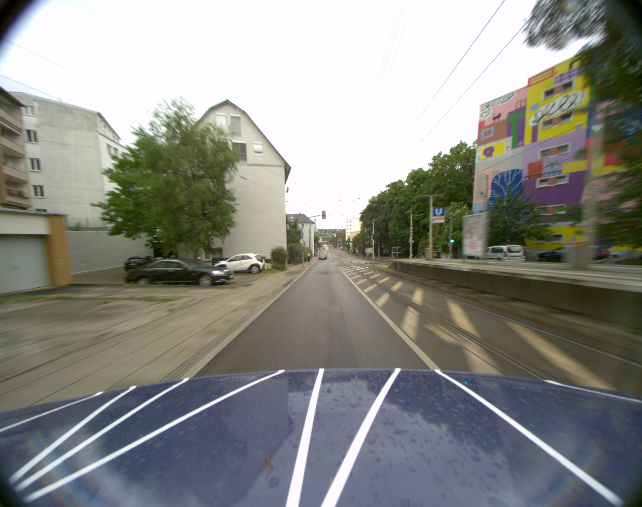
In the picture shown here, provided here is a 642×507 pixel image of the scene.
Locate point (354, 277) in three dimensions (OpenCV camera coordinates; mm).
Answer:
(1597, 1095, 11270)

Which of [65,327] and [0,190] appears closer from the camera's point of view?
[65,327]

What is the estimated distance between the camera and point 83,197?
32.0 m

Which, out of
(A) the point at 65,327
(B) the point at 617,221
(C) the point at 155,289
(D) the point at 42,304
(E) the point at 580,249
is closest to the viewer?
(A) the point at 65,327

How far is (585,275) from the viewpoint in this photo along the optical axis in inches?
156

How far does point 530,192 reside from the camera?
22887 millimetres

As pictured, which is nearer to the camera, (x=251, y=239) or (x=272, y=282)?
(x=272, y=282)

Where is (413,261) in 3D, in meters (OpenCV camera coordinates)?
(5.50, 0.31, 13.64)

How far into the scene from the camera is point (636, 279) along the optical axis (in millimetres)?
3325

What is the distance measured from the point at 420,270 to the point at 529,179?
20.4 metres

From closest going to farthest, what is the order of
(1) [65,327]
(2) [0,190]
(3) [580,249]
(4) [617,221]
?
(1) [65,327], (3) [580,249], (4) [617,221], (2) [0,190]

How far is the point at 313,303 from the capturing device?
7.48 m

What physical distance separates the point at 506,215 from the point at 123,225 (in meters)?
32.1

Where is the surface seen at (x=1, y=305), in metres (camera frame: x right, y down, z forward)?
(-9.69, 1.49, 6.80)

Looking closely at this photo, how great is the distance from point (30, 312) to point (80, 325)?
8.58 feet

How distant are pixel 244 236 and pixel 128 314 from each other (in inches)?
732

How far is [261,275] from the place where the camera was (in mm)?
16396

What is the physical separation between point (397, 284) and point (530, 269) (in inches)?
172

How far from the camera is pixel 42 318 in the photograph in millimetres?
5729

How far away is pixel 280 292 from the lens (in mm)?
9658

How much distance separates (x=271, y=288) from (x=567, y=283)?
9688mm

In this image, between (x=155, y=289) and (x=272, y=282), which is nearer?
(x=155, y=289)

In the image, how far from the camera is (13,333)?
4781mm
